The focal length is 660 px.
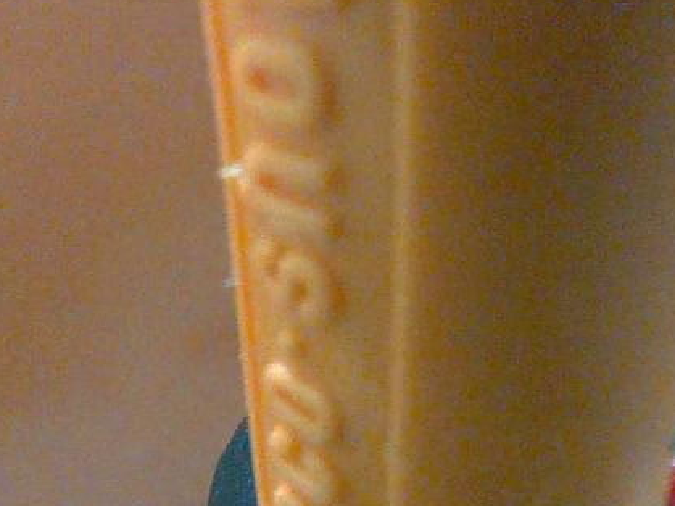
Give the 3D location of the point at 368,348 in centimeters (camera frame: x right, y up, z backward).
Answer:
(0.3, -0.9, -5.8)

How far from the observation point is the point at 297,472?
0.219ft

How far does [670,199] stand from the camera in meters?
0.049

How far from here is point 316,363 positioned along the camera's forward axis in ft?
0.200

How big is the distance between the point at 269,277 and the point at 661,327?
34 millimetres

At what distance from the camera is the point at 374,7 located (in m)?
0.046

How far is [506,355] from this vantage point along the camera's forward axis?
0.054 meters

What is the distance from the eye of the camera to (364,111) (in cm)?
5.0

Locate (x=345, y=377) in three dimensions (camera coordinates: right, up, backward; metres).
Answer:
(0.001, -0.012, -0.060)

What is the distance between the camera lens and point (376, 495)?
63mm

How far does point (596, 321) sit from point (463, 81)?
2.2 centimetres

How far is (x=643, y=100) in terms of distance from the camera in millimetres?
45

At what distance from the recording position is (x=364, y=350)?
0.058 m

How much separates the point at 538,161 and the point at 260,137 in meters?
0.022

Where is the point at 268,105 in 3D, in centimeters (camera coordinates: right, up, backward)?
(-0.6, 1.2, -5.3)
